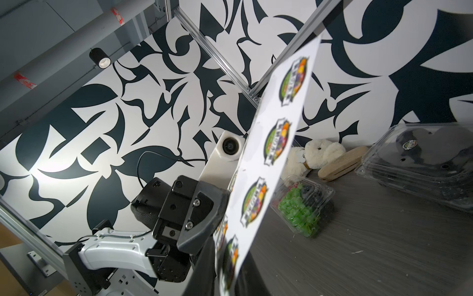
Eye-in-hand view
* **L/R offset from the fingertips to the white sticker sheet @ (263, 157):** right by 1.6 cm
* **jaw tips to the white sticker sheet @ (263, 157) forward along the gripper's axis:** 0.5 cm
